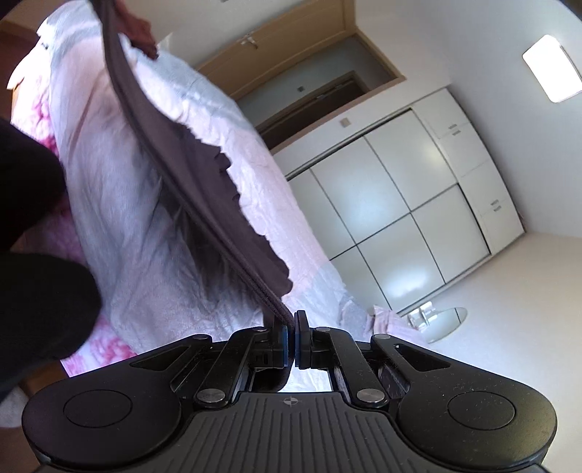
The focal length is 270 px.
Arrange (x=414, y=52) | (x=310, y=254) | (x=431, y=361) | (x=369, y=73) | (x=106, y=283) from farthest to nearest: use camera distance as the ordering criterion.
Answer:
(x=369, y=73)
(x=414, y=52)
(x=310, y=254)
(x=106, y=283)
(x=431, y=361)

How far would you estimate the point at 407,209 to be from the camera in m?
2.484

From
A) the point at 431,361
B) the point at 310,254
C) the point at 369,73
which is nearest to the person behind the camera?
the point at 431,361

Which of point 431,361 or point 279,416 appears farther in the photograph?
point 431,361

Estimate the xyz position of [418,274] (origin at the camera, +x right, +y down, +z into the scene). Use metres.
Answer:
(1.213, 0.198, 2.460)

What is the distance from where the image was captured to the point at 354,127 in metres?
2.535

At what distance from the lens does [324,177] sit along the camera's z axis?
263.3 cm

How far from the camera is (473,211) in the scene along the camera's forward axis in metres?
2.332

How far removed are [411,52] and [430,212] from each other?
6.389 ft

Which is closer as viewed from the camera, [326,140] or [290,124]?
[326,140]

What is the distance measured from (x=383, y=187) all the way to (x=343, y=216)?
498mm

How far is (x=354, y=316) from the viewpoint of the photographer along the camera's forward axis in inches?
48.42

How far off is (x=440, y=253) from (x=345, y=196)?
1.118 m

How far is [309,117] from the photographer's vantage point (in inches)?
141.96

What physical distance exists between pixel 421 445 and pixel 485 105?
3.172 metres

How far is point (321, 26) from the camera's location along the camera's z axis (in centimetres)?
209.6

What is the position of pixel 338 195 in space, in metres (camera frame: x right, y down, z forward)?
(0.431, -0.574, 2.613)

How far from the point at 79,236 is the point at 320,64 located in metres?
4.175

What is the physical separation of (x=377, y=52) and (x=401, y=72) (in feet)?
1.247

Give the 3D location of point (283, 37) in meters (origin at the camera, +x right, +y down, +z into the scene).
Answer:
(-0.103, -2.134, 2.051)

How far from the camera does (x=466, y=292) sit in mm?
2061

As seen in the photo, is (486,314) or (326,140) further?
(326,140)

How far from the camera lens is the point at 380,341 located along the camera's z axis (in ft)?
0.291
